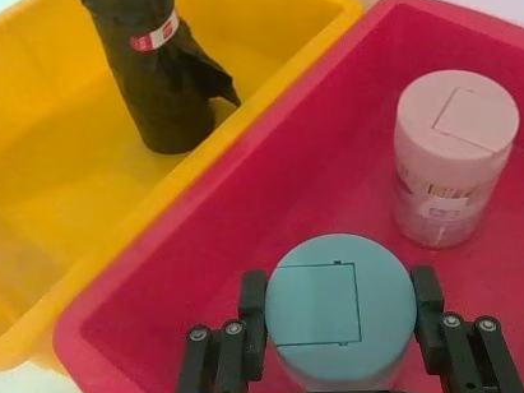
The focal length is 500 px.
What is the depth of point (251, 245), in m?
0.257
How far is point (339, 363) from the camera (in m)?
0.150
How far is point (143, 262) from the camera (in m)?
0.190
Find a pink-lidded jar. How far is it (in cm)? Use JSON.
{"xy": [458, 118], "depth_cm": 20.4}
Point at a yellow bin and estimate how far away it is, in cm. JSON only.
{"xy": [35, 179], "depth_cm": 30.0}
